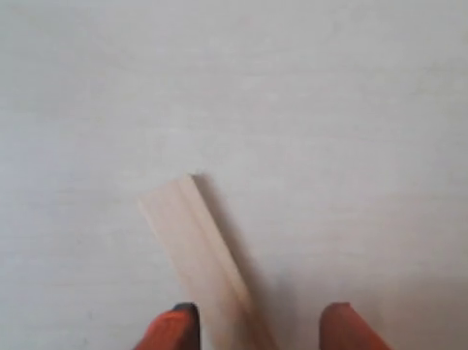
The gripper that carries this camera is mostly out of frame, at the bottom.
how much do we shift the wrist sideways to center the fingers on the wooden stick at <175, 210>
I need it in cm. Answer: For the fingers to line up with the wooden stick at <175, 210>, the hand should shift 2.7 cm to the left.
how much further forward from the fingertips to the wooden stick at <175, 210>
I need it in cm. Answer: Measured along the approach axis, the fingertips are short of the wooden stick at <175, 210> by 3.5 cm.
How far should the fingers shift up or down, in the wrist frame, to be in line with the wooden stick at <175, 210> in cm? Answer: In gripper coordinates, the vertical delta from the gripper's pointing axis to the wooden stick at <175, 210> is 2.1 cm up.
